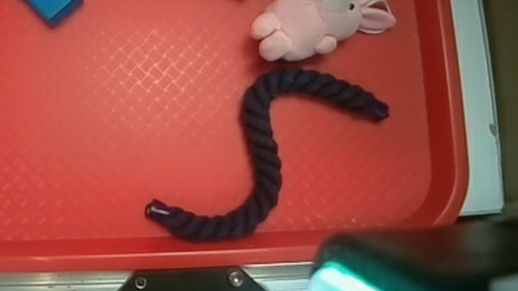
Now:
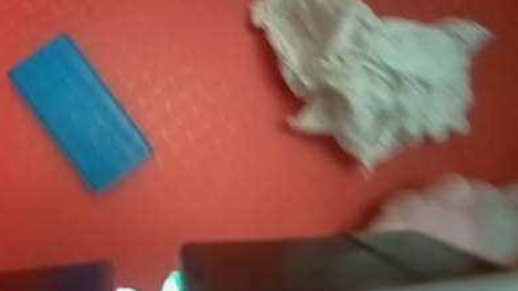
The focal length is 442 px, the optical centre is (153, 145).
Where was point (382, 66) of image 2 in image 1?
out of view
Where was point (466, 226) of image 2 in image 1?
[310, 4]
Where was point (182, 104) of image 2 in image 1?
out of view
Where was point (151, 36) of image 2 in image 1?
out of view
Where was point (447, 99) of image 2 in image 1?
out of view
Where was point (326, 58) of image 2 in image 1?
out of view
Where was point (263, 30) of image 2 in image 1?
out of view
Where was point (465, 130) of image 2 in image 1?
out of view
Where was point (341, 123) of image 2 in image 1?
out of view
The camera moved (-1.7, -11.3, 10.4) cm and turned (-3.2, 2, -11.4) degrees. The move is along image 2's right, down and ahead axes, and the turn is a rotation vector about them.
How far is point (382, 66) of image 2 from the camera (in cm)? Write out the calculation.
In image 1: out of view, so can't triangulate
Depth by eye ≈ 15.0 cm
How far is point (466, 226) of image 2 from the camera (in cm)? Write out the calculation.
In image 1: (310, 4)
Lens distortion: too large to triangulate
Depth by eye ≈ 16.4 cm
